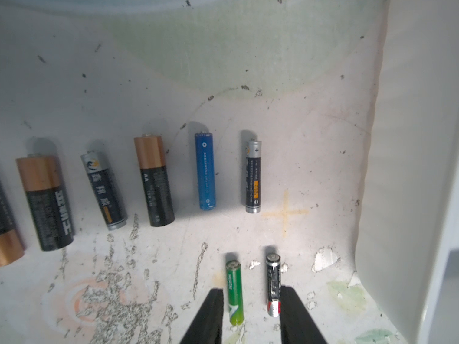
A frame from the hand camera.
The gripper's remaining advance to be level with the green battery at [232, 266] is 3.3 cm.
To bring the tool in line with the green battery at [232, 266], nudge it left.
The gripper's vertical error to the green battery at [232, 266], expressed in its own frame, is 2.7 cm down.
